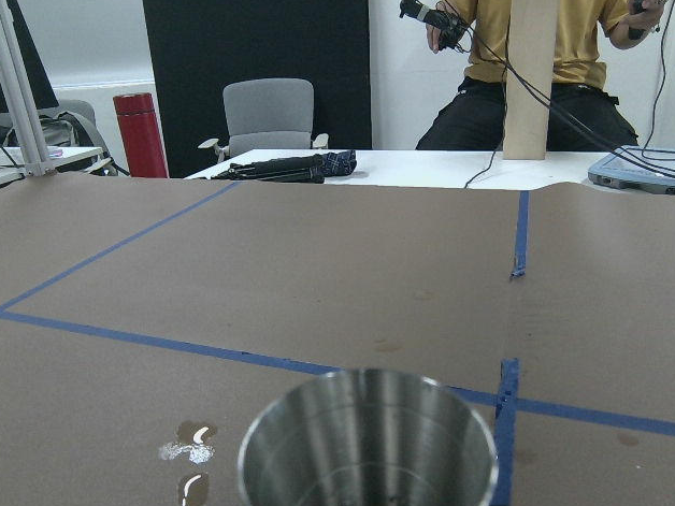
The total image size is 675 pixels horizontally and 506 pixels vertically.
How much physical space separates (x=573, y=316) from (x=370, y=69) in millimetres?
2196

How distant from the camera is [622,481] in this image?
0.22 m

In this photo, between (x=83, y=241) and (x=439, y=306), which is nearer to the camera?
(x=439, y=306)

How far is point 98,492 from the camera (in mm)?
235

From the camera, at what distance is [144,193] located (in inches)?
28.41

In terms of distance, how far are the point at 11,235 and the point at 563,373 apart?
0.61 metres

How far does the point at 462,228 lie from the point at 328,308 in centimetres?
20.2

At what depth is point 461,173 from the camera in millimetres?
1100

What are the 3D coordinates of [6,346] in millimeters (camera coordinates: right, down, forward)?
(-241, 68, 363)

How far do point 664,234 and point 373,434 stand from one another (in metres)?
0.45

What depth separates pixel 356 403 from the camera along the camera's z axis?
12.4cm

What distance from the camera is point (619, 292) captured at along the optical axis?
1.222 ft

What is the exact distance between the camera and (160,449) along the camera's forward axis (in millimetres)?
257

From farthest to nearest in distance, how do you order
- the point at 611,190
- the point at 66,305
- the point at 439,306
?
the point at 611,190
the point at 66,305
the point at 439,306

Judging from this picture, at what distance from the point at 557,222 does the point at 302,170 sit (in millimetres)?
635

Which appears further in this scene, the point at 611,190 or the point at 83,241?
the point at 611,190

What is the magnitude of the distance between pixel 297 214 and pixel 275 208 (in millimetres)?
37

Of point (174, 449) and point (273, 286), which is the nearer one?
point (174, 449)

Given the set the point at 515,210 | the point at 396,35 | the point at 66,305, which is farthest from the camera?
the point at 396,35

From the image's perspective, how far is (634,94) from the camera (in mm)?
2155

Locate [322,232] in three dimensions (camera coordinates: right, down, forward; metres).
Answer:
(-0.015, -0.022, 0.532)

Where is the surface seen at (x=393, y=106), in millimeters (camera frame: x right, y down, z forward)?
(278, -722, 2473)

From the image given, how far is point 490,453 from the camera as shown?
0.319ft
